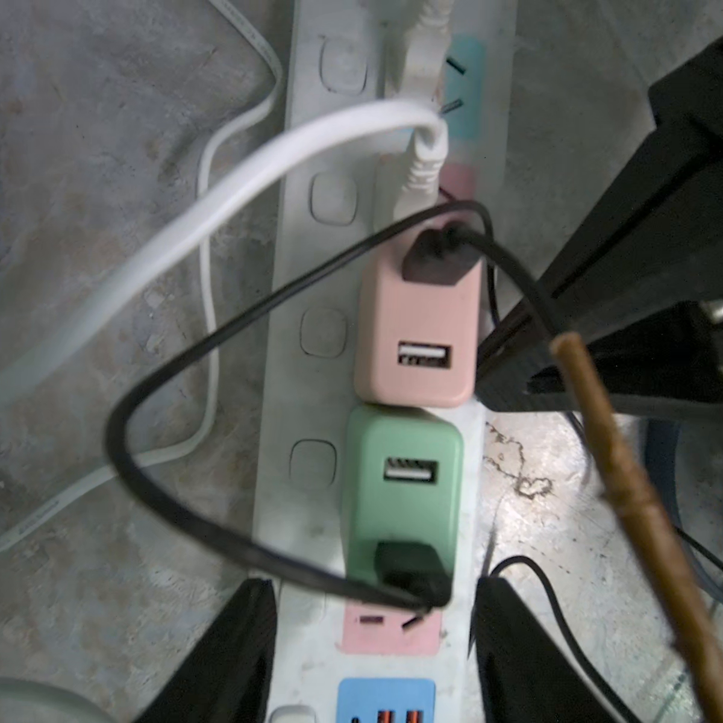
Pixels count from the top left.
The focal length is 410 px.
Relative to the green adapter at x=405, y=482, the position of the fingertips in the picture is lower.
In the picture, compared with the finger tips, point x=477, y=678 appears lower.
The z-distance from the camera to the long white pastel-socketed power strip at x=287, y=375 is 133 mm.
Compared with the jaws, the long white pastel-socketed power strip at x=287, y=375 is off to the left.
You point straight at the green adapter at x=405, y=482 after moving 7 mm to the right and 23 mm up.
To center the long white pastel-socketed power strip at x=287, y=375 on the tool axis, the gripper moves 29 mm to the left and 25 mm up.
